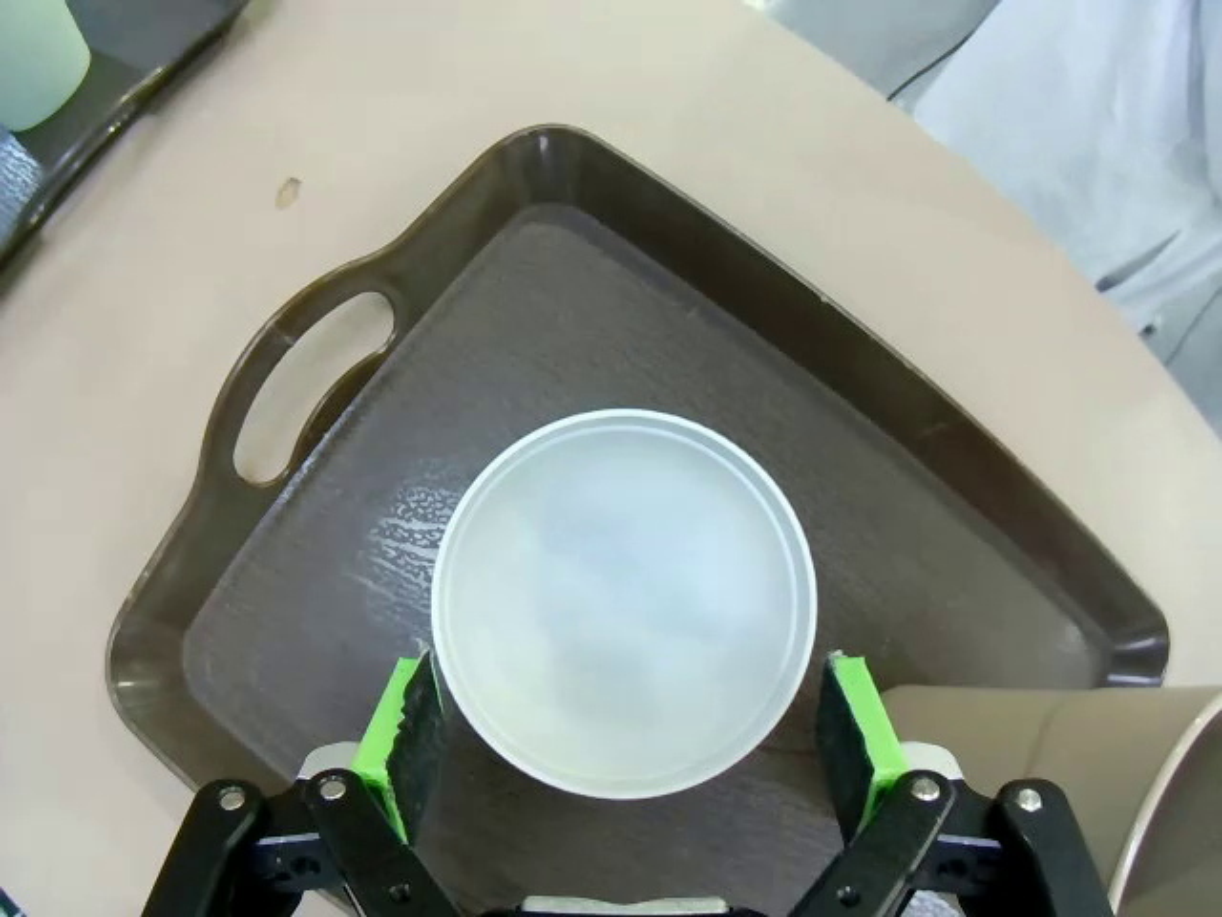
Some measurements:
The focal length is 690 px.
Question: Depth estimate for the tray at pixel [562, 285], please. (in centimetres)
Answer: It's about 26.4 centimetres away.

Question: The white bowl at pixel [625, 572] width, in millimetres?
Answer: About 113 millimetres.

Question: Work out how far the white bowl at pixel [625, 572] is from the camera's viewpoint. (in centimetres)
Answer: About 22.6 centimetres.

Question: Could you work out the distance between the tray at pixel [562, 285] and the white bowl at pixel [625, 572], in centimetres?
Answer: Best guess: 11.5 centimetres.

